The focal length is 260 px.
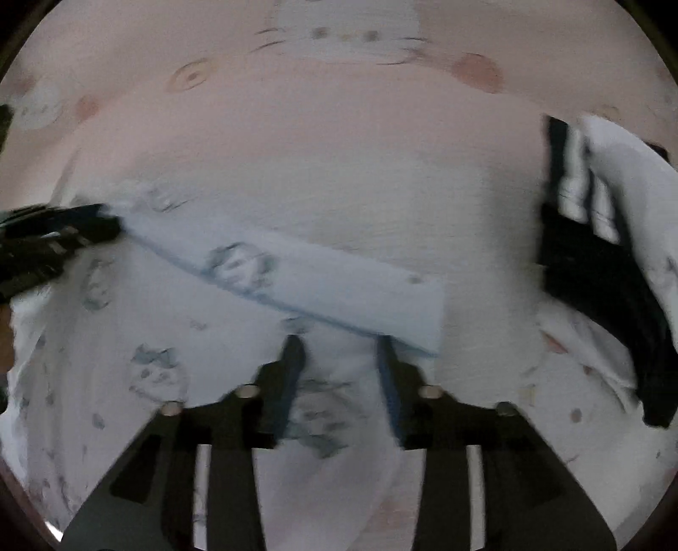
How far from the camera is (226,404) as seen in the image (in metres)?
0.081

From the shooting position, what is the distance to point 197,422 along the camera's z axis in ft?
0.236

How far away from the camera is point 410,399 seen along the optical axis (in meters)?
0.085

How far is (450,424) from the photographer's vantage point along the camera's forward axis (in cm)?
7.0

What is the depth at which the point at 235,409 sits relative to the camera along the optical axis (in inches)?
3.10

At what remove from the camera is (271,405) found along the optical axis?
0.084 m

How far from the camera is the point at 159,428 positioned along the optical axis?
0.064m

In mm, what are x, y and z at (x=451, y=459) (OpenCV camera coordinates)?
(32, 49, 56)

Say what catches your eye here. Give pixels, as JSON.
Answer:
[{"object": "sheet", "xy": [296, 127]}]

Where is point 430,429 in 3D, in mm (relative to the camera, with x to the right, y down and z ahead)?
(29, 46, 69)

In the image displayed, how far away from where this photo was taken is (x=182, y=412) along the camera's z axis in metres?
0.075
